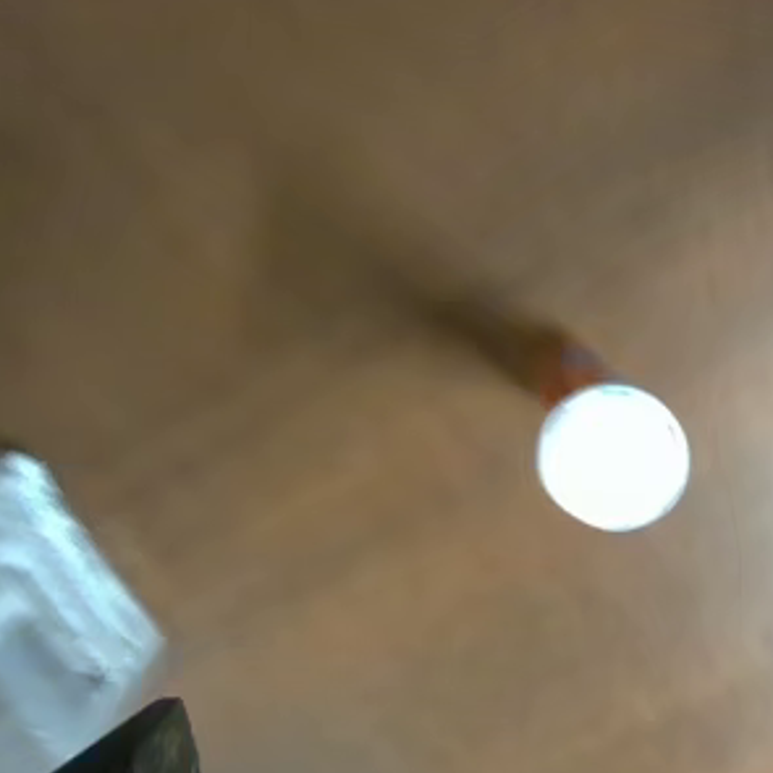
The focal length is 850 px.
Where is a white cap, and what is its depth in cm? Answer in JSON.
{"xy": [614, 459], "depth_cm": 20.9}
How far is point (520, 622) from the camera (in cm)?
36.4
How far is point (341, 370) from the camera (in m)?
0.344
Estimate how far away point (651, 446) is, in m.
0.208
